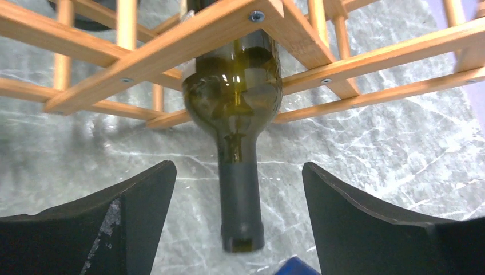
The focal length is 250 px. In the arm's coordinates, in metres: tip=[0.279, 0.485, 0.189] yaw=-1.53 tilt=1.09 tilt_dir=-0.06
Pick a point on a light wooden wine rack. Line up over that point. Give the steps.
Light wooden wine rack: at (177, 41)
Where the gripper would land: (233, 169)
Error right in the image ≈ -0.036 m
Error up in the image ≈ 0.063 m
Image right, in the arm's axes = (cos(yaw), sin(yaw)) = (cos(-1.53), sin(-1.53)) = (0.041, -0.999)
Image up, in the arm's axes = (-sin(yaw), cos(yaw)) = (0.999, 0.041)
Move = error right * image right + error up * image up = -0.036 * (0.041, -0.999) + 0.063 * (0.999, 0.041) = (0.061, 0.039) m
Target = tip + move = (0.279, 0.485) + (0.061, 0.039) = (0.340, 0.524) m
Distance to move = sqrt(0.061^2 + 0.039^2) = 0.072 m
Lined up to begin with (within 0.02 m)? 0.072 >= 0.02, so no
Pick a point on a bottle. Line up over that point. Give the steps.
Bottle: at (231, 77)
Where the gripper would land: (233, 169)
Error right in the image ≈ -0.005 m
Error up in the image ≈ 0.058 m
Image right, in the arm's axes = (cos(yaw), sin(yaw)) = (cos(-1.53), sin(-1.53)) = (0.041, -0.999)
Image up, in the arm's axes = (-sin(yaw), cos(yaw)) = (0.999, 0.041)
Move = error right * image right + error up * image up = -0.005 * (0.041, -0.999) + 0.058 * (0.999, 0.041) = (0.058, 0.007) m
Target = tip + move = (0.279, 0.485) + (0.058, 0.007) = (0.337, 0.492) m
Distance to move = sqrt(0.058^2 + 0.007^2) = 0.058 m
Lined up to begin with (within 0.02 m)? 0.058 >= 0.02, so no
